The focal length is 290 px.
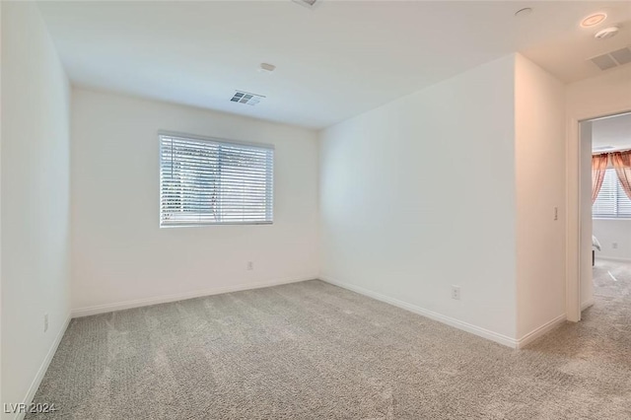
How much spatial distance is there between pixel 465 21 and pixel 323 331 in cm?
277

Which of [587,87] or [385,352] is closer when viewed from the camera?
[385,352]

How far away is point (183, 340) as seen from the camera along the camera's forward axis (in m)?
2.63

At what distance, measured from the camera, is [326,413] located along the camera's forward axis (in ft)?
5.52

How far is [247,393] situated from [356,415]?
2.27ft

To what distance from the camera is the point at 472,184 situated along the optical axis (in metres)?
2.80

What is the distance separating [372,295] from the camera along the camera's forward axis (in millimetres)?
3912

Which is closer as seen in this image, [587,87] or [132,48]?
[132,48]

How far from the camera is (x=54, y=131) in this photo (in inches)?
97.3

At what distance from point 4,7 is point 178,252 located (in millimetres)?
2829

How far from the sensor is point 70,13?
201cm

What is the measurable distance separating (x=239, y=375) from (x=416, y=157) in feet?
9.00

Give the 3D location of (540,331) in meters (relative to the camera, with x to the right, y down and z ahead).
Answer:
(2.08, 1.13, 2.73)

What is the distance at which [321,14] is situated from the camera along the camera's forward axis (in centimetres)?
201

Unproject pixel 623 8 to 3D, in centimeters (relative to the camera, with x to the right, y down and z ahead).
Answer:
(200, -131, 192)

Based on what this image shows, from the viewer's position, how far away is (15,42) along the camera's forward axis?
1.61m

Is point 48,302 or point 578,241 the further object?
point 578,241

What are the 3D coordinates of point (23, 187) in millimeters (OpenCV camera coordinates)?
(-1737, -132, 1752)

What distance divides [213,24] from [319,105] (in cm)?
183

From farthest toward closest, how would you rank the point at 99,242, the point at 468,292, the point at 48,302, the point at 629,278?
the point at 629,278
the point at 99,242
the point at 468,292
the point at 48,302

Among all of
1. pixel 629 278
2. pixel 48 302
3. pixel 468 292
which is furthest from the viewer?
pixel 629 278

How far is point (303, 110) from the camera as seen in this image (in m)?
4.01

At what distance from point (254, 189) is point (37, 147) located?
8.64 feet
